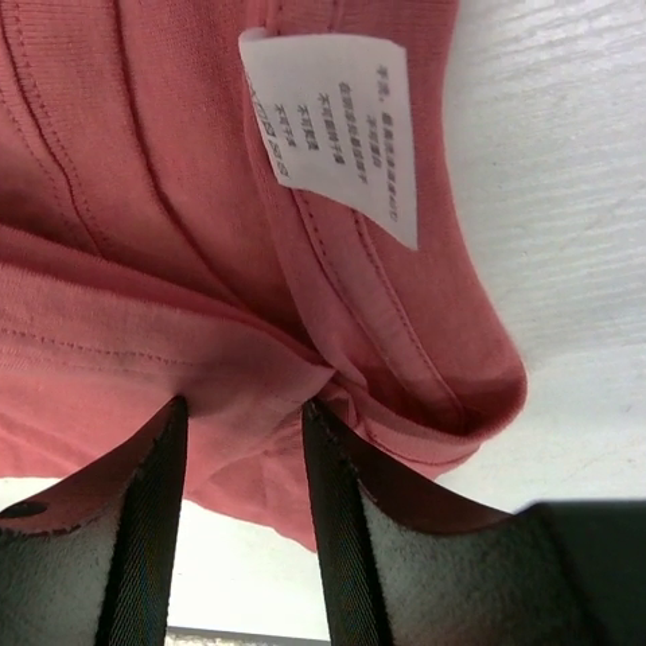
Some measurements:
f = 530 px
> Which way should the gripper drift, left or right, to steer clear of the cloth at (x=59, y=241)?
Right.
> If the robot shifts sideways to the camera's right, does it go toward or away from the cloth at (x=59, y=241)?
Away from.
